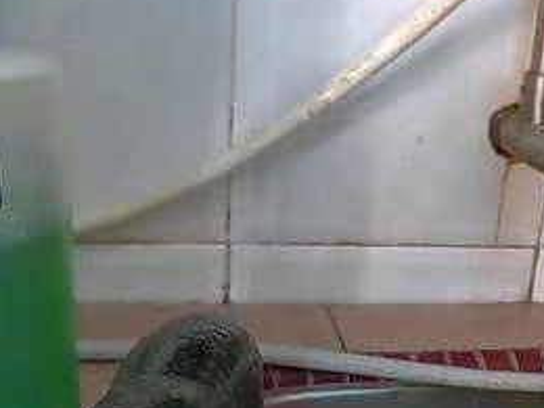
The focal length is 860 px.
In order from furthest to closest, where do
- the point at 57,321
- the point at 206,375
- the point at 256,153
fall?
the point at 256,153 > the point at 57,321 > the point at 206,375

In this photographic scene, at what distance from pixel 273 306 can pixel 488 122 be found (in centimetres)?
16.4

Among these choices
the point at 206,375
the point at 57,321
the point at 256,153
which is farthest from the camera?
the point at 256,153

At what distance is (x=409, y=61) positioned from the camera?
0.464 meters

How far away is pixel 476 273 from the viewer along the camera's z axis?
0.509 metres

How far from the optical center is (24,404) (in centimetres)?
21.1

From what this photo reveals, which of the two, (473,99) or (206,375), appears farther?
(473,99)

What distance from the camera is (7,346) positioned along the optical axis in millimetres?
204

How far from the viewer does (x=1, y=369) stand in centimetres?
20.5

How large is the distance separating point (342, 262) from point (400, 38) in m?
0.139

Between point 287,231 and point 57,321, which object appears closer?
point 57,321

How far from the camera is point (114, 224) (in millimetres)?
467

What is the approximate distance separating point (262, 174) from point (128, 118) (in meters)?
0.075

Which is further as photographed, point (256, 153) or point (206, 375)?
point (256, 153)

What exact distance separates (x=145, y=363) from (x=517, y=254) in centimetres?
45.5

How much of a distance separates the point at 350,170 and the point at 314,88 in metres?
0.050

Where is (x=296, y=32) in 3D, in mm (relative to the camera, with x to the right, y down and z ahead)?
(14, -88, 451)

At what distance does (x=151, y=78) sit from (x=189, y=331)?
36.3cm

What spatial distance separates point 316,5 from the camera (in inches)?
17.69

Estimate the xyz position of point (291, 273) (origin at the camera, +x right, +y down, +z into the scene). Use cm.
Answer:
(1.2, 4.0, 49.2)

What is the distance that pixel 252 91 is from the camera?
457 mm

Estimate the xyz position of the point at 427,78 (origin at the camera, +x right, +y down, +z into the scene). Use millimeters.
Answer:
(87, -69, 468)

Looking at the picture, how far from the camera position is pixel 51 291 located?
211 mm
